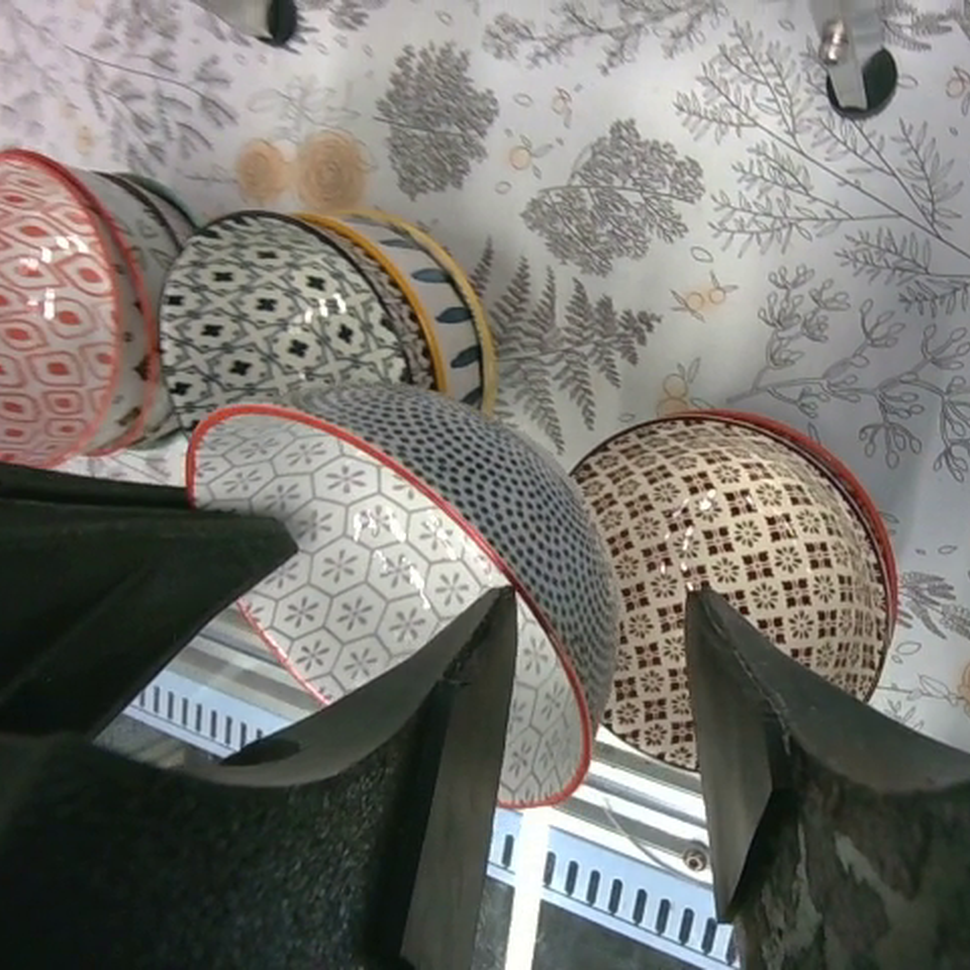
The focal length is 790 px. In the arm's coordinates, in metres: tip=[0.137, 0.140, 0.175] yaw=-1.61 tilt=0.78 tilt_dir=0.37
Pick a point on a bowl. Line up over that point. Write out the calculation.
Bowl: at (467, 506)
Going straight down, the gripper lands at: (705, 515)
Offset right in the picture: about -0.023 m
Offset up in the picture: about 0.017 m
Picture right, in the arm's axes = (cos(yaw), sin(yaw)) = (cos(-1.61), sin(-1.61)) = (-0.039, -0.999)
Picture up, in the arm's axes = (-sin(yaw), cos(yaw)) = (0.999, -0.039)
Move = offset right * picture right + offset up * picture up = -0.023 * (-0.039, -0.999) + 0.017 * (0.999, -0.039) = (0.018, 0.022) m
Goal = tip + move = (0.137, 0.140) + (0.018, 0.022) = (0.155, 0.162) m
Length of the move = sqrt(0.018^2 + 0.022^2) = 0.028 m
Already lined up (within 0.02 m)? 0.028 >= 0.02, so no
